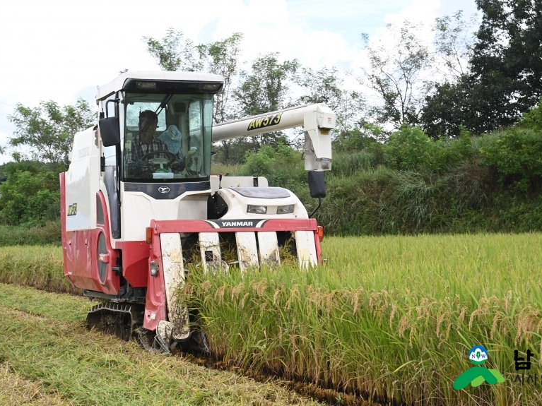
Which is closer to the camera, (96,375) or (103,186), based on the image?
(96,375)

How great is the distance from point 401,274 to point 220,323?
68.0 inches

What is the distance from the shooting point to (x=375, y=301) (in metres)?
4.79

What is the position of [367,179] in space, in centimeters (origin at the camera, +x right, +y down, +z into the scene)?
(285, -69, 2041)

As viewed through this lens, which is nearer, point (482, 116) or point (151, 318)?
point (151, 318)

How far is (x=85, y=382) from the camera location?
17.6ft

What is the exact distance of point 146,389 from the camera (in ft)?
16.5

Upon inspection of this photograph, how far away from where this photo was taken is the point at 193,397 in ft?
15.8

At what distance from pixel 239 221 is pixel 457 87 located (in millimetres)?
21963

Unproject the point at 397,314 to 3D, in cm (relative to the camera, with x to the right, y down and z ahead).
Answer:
(84, 74, 461)

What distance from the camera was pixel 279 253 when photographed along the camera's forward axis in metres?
7.22

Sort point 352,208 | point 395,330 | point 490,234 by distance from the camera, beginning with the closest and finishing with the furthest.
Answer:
point 395,330 < point 490,234 < point 352,208

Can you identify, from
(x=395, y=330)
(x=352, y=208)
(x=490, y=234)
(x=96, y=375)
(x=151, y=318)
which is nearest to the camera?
(x=395, y=330)

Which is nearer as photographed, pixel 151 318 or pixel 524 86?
pixel 151 318

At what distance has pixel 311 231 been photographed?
7.34 m

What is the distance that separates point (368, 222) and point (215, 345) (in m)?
13.5

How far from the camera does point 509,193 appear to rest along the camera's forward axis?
58.3ft

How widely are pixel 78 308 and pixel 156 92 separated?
166 inches

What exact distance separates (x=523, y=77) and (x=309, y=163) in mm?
20778

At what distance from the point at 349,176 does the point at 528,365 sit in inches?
707

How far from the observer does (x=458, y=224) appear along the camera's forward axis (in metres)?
17.8

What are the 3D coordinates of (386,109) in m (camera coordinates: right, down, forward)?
(4.86, -3.96, 29.24)

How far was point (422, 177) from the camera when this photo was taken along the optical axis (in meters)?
19.4
